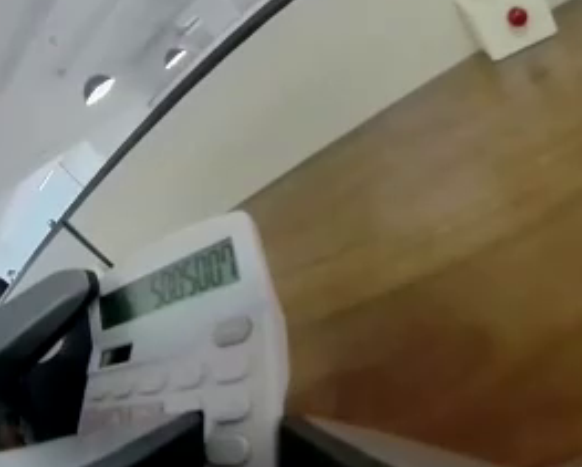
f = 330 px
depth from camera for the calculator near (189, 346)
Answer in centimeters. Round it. The camera is 12 centimeters from the calculator near (189, 346).
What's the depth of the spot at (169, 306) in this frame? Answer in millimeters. It's about 131 millimeters away.
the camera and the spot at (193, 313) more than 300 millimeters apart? nope
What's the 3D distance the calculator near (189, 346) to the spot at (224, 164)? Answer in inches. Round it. My estimate is 24 inches.
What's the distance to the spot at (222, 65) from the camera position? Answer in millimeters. Roughly 591 millimeters from the viewpoint.
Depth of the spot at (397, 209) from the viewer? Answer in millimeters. Close to 363 millimeters.
